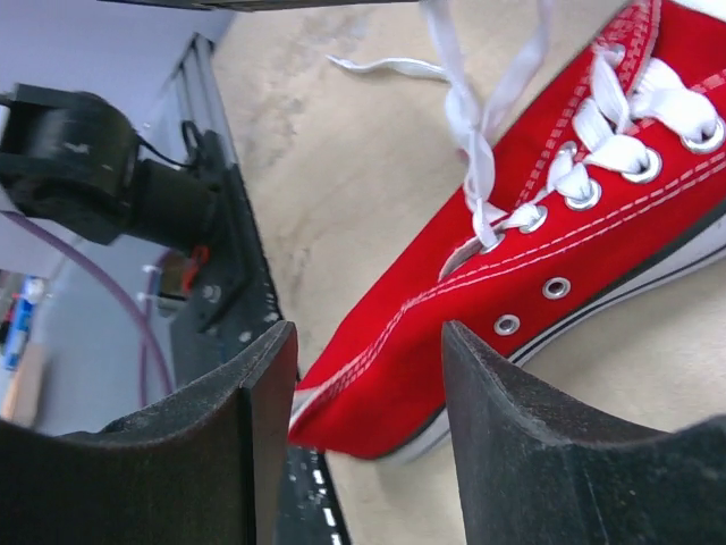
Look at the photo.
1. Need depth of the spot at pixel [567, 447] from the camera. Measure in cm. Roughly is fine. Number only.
5
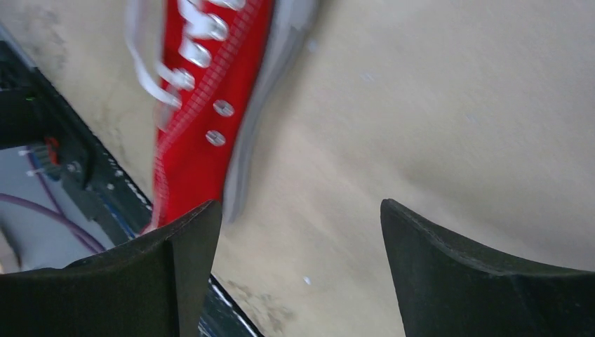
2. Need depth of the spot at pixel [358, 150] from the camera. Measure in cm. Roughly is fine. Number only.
17
